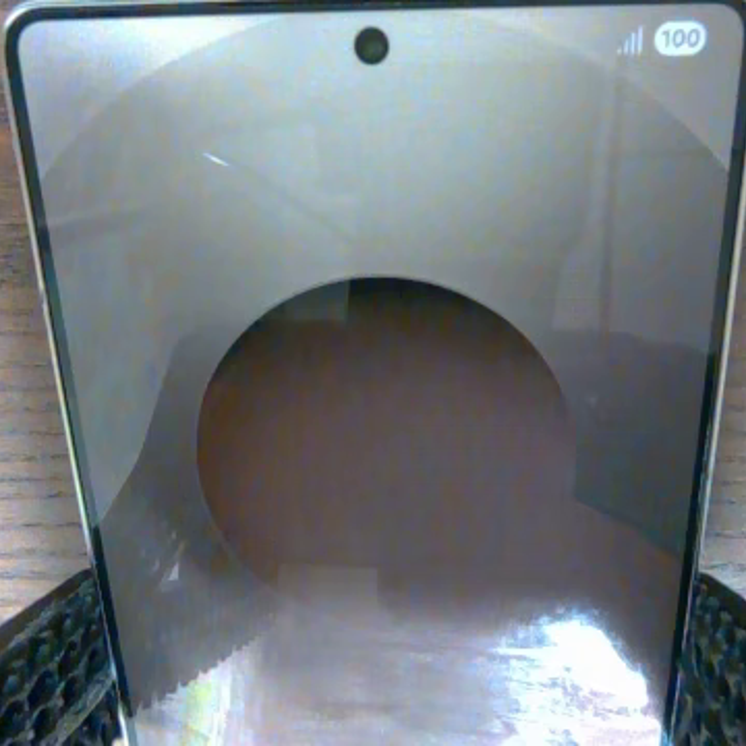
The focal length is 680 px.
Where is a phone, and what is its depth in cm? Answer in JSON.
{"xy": [384, 204], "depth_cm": 7.4}
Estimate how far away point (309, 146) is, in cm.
7.2
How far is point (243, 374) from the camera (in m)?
0.08
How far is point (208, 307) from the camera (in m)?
0.08
